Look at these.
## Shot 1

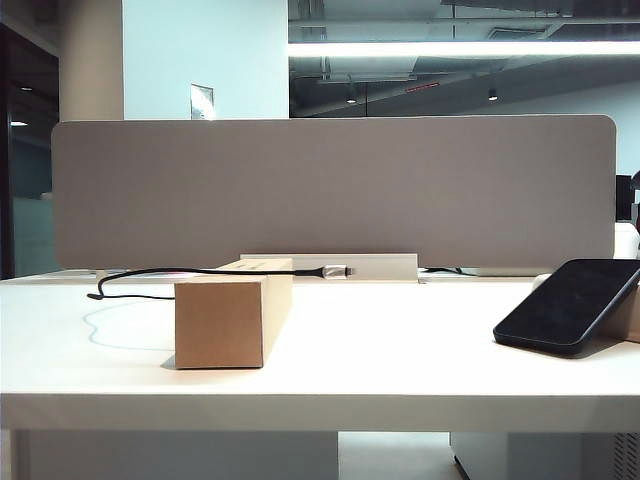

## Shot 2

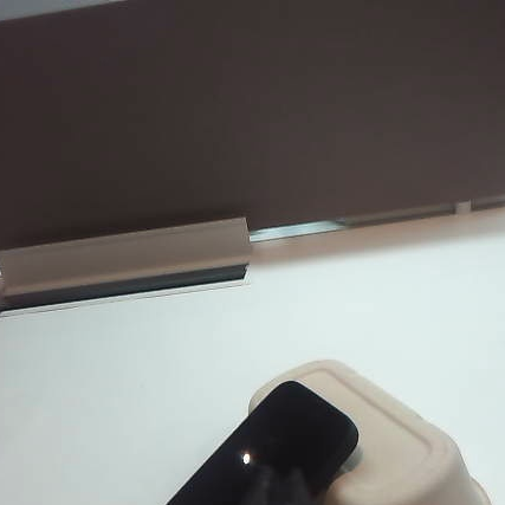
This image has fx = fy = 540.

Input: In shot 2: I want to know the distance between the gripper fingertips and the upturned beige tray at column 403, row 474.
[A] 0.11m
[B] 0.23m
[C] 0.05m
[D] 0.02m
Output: B
